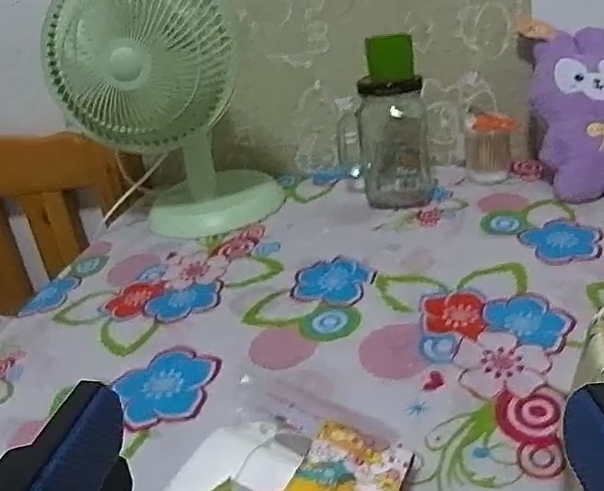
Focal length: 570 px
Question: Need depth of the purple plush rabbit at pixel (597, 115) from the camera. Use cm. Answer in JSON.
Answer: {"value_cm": 54}

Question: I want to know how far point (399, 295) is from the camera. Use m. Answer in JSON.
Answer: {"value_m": 0.46}

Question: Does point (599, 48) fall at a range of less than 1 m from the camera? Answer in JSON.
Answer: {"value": true}

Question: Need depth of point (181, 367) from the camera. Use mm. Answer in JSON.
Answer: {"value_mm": 417}

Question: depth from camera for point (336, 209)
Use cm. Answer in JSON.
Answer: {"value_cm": 64}

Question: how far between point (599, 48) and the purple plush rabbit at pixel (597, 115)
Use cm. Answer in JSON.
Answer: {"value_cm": 11}

